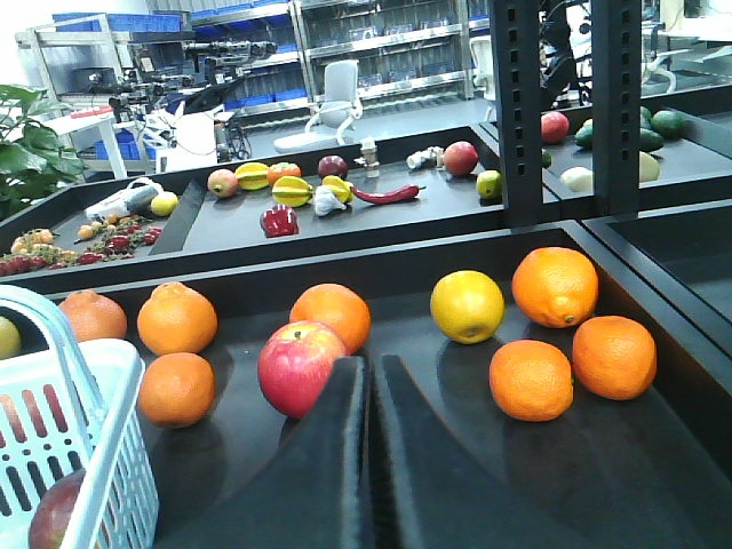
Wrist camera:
- Viewed from the camera, which direction does the red fruit at (555, 125) move if it trades places with the red apple: left or right?
- Left.
- In the camera's view, which way would the lemon need to slide to line up with the red apple: right or left?
- Left.
- Which direction, left or right, would a camera pan that heads toward the red fruit at (555, 125)?
- Right.
